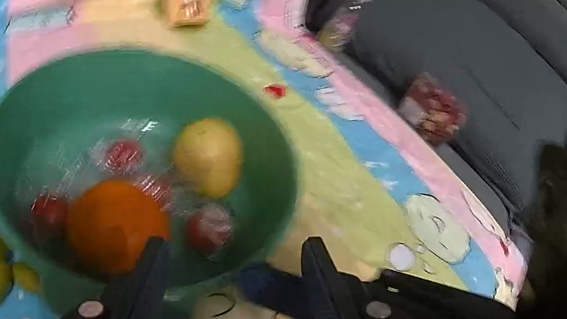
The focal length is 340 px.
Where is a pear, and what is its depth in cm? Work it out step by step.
Position in the image: (208, 156)
Endpoints: (182, 129), (237, 181)
Apparent size = sqrt((237 - 182)^2 + (181 - 129)^2) = 76 px
Real size: about 5.8 cm
Depth = focal length * real size / apparent size = 340 * 5.8 / 76 = 25.9 cm
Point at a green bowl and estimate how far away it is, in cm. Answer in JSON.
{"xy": [21, 109], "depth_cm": 19.3}
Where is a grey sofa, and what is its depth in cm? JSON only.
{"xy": [485, 49], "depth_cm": 58.1}
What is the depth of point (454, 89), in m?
0.582
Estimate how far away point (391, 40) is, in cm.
64.7
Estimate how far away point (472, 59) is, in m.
0.583
